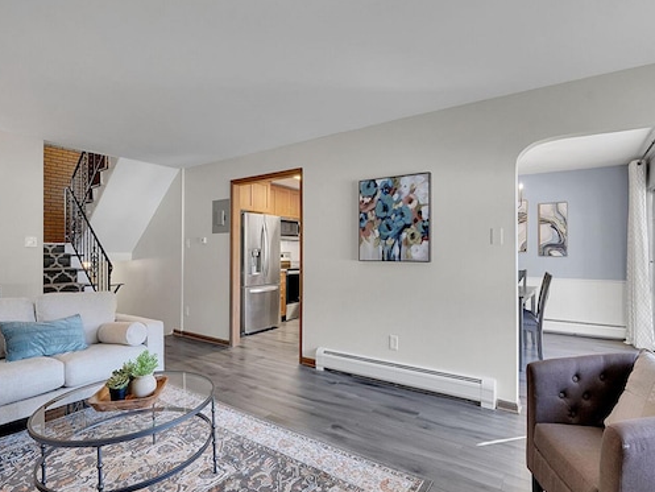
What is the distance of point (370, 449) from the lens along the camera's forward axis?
7.98 ft

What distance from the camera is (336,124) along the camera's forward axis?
3699 millimetres

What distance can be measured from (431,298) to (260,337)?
297cm

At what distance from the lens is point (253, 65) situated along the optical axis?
2.52 meters

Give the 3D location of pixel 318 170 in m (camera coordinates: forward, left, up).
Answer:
(4.12, 0.10, 0.83)

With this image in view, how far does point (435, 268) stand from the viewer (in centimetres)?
334

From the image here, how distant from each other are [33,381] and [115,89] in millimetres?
2186

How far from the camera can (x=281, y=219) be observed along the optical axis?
6.26 metres

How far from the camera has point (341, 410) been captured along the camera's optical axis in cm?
301

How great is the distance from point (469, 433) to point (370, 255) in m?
1.71

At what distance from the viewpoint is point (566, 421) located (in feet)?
6.02

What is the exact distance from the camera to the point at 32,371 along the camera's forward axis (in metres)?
2.65

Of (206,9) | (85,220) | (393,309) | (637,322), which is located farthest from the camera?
(85,220)

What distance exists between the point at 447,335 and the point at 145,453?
240 cm

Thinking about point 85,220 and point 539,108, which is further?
point 85,220

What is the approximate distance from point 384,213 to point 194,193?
318 cm

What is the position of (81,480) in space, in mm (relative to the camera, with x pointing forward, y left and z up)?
(2136, 1351, -1287)

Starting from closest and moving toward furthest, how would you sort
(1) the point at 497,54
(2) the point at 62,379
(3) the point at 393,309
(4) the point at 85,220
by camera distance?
(1) the point at 497,54, (2) the point at 62,379, (3) the point at 393,309, (4) the point at 85,220

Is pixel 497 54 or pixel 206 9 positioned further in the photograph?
pixel 497 54

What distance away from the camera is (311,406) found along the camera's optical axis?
309cm

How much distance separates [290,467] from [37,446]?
1.68 meters

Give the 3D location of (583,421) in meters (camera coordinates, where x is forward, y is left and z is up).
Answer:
(1.85, -1.28, -0.87)

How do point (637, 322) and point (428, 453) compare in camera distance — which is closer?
point (428, 453)
